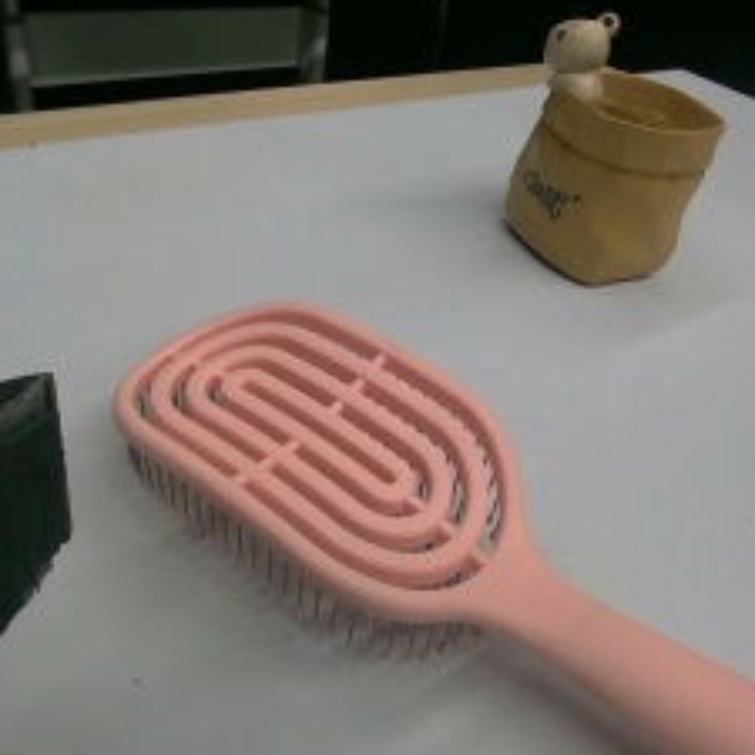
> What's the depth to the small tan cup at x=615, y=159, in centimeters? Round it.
Approx. 30 cm
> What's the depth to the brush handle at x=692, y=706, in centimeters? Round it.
Approx. 15 cm
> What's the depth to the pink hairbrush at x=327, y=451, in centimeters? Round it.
Approx. 19 cm
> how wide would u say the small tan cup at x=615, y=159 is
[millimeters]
Approx. 75 mm
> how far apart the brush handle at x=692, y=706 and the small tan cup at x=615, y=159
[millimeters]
Approx. 220 mm
